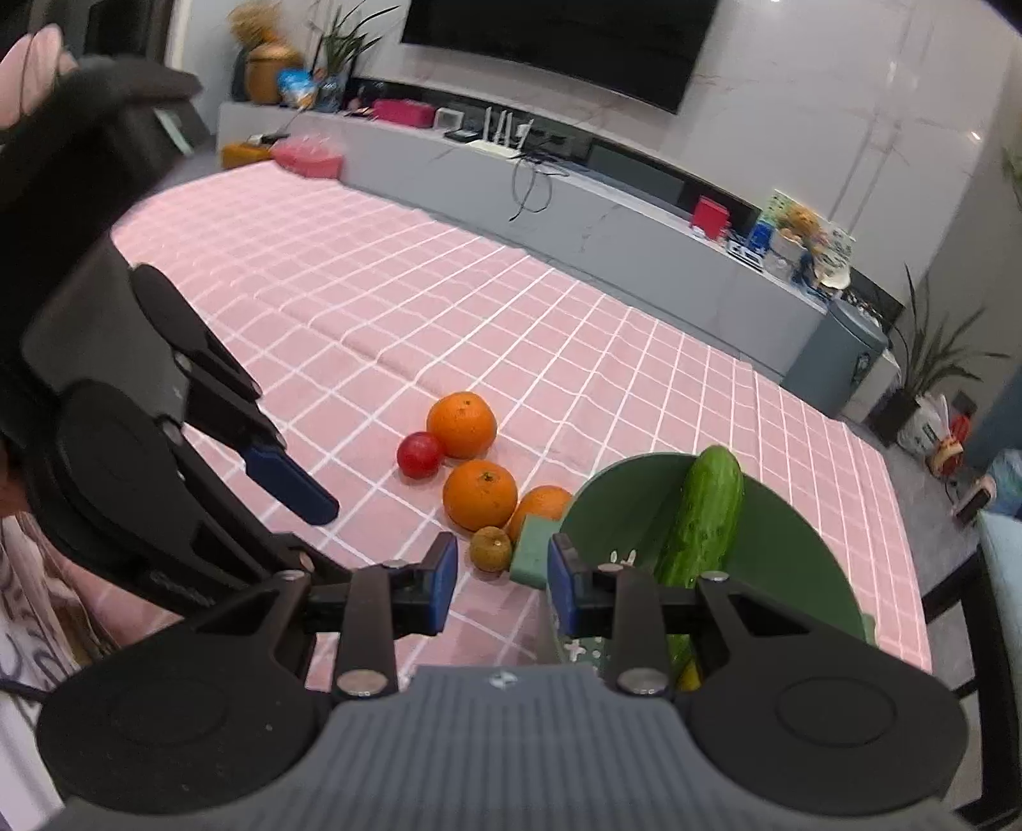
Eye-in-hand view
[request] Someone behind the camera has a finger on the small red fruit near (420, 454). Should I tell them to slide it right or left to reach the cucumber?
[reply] Right.
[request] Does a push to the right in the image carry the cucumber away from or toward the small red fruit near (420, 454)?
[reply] Away from.
